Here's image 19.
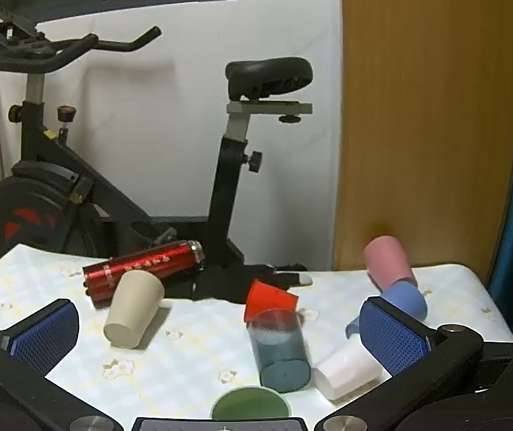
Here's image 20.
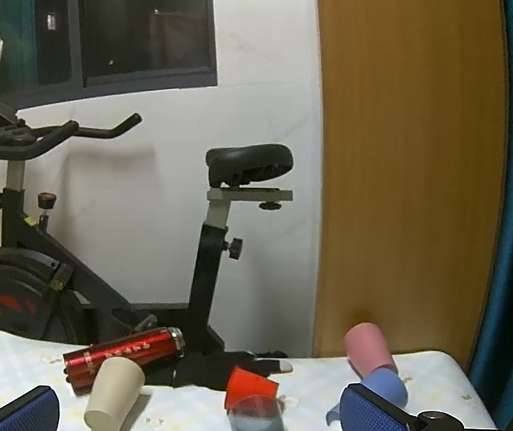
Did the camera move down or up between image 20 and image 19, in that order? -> Down
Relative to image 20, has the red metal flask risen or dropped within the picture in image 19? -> Risen
